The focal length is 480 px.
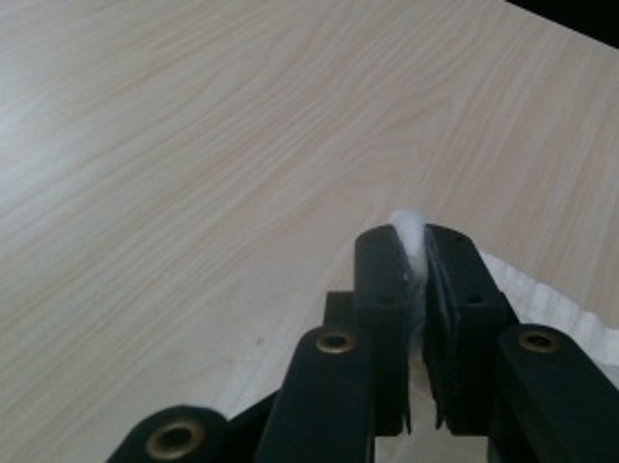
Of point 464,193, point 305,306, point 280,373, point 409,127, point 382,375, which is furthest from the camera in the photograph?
point 409,127

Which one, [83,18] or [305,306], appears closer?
[305,306]

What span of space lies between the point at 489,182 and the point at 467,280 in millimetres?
228

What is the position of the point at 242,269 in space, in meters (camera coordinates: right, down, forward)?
(-0.031, 0.018, 0.237)

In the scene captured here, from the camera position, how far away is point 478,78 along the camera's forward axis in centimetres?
36.0

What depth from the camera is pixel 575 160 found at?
1.017 feet

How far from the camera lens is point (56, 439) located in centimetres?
18.6

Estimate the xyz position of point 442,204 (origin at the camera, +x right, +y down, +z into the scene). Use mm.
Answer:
(78, -16, 274)

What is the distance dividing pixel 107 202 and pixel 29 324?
7.0 centimetres

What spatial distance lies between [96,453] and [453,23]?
1.315 feet

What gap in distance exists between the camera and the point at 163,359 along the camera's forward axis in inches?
8.16

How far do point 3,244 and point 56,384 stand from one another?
78 mm

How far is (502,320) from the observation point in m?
0.074

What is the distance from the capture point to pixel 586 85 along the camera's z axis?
1.213 ft

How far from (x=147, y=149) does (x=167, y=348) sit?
0.124m

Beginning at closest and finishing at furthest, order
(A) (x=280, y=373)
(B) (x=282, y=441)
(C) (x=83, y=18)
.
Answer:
(B) (x=282, y=441), (A) (x=280, y=373), (C) (x=83, y=18)

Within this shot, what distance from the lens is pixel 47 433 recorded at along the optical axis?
7.38 inches

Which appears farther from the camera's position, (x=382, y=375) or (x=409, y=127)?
(x=409, y=127)

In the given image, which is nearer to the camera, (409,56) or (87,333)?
(87,333)

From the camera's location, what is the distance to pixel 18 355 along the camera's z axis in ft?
0.671

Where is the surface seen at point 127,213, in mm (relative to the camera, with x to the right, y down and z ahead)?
(-90, -9, 253)

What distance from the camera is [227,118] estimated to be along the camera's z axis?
304 mm

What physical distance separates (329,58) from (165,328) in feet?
0.761
